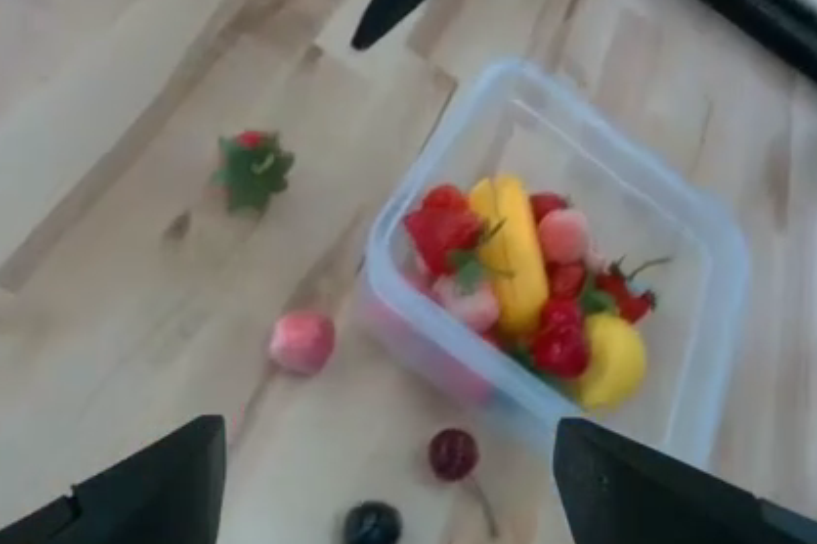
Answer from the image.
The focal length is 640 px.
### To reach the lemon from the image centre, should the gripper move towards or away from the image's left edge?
away from

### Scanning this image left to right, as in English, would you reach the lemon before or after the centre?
after

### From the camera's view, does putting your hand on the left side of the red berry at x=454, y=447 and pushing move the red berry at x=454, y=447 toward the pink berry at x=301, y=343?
no

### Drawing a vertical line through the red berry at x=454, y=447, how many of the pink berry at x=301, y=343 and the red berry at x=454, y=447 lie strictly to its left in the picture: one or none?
one

